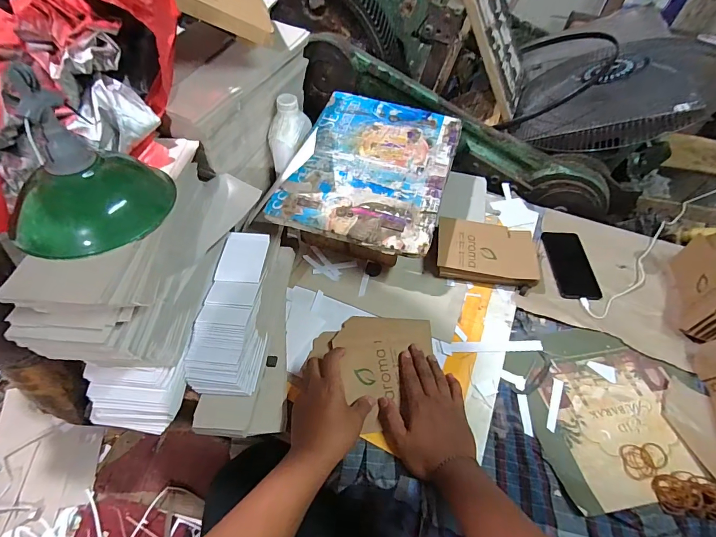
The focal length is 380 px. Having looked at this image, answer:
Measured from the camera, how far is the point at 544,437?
57.5cm

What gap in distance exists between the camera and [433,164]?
0.773 m

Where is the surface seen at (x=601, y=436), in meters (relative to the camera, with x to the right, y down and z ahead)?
(0.370, 0.256, 0.587)

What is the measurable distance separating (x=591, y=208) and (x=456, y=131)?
379 mm

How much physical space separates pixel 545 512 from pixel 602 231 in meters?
0.616

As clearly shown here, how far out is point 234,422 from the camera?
51.9cm

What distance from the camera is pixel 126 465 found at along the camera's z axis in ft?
3.722

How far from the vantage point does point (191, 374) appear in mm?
534

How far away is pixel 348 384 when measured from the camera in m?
0.578

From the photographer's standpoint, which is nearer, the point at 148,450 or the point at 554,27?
the point at 148,450

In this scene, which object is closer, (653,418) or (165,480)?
(653,418)

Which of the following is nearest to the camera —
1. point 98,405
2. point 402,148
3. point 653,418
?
point 98,405

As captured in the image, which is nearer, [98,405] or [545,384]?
[98,405]

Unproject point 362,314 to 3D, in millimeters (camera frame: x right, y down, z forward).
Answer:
(7, 82, 687)

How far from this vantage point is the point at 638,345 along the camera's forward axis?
68.9cm

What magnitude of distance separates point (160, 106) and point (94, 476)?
1.119 metres

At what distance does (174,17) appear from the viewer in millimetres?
474

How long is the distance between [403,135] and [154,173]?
518 mm

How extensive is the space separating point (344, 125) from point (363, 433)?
2.031 ft

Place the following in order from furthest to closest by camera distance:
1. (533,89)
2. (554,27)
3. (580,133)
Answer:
(554,27), (533,89), (580,133)

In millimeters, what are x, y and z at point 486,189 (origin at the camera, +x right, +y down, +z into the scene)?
(312, -192, 931)

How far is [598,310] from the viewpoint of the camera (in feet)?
2.399

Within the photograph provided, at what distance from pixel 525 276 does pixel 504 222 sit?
18.3 cm
